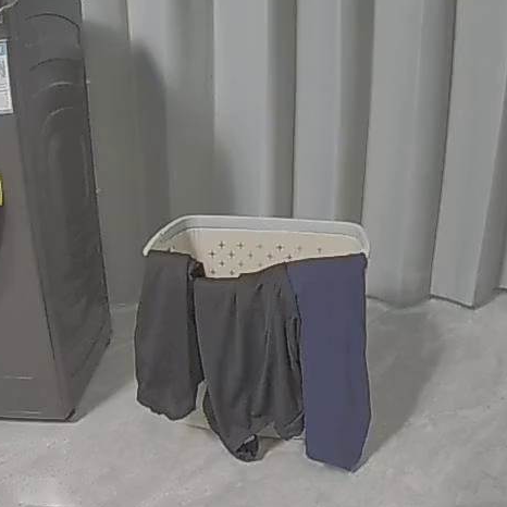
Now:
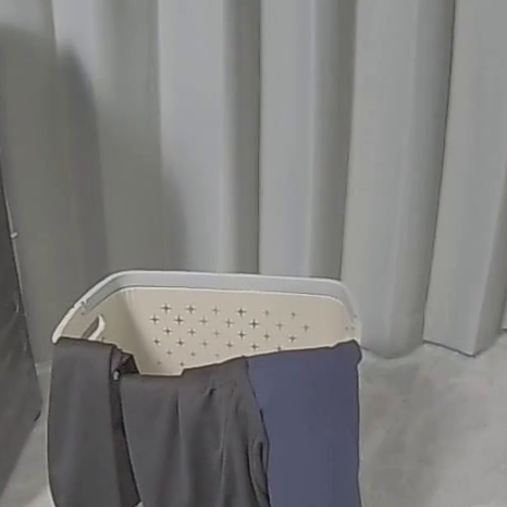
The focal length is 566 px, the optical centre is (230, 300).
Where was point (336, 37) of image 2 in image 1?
[357, 39]
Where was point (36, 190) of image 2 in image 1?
[112, 159]
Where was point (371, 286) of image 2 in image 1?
[385, 244]
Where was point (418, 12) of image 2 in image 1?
[423, 19]
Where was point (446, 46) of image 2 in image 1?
[448, 46]
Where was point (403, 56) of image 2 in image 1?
[411, 54]
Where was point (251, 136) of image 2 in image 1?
[288, 118]
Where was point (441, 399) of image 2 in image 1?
[442, 337]
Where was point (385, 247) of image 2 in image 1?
[397, 211]
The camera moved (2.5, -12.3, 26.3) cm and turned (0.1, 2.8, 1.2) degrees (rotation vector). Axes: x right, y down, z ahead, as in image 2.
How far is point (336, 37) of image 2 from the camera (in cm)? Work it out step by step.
Same point in image 1: (357, 39)
Lens distortion: too large to triangulate
Estimated depth ≈ 102.7 cm
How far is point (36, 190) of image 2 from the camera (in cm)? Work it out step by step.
Same point in image 1: (112, 159)
Lens distortion: too large to triangulate
Estimated depth ≈ 113.5 cm
